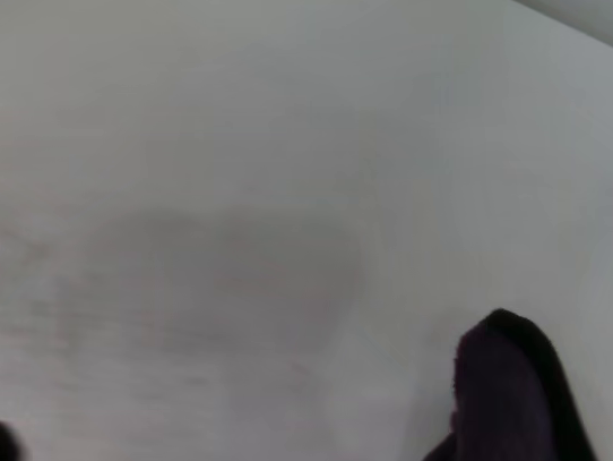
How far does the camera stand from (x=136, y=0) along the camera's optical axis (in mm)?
337

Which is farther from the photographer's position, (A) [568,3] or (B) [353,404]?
(A) [568,3]

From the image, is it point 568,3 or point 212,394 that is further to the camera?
point 568,3

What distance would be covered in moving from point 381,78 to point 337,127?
0.038 m

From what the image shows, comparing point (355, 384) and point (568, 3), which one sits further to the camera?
point (568, 3)

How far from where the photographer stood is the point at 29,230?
285 millimetres

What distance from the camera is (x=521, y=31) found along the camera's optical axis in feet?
1.228

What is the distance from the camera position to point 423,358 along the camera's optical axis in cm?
30.6

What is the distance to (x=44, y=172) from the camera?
0.290m

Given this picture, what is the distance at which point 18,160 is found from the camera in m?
0.289

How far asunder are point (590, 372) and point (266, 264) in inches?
6.30

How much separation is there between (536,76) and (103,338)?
254mm

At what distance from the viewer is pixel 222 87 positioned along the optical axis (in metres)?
0.326

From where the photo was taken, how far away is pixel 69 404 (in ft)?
0.897

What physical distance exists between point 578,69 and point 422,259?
0.147m

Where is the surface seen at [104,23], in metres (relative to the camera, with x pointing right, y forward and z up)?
(-0.096, 0.327, 0.099)

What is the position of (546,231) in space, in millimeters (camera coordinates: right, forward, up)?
(116, 335, -1)

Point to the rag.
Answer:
(518,415)
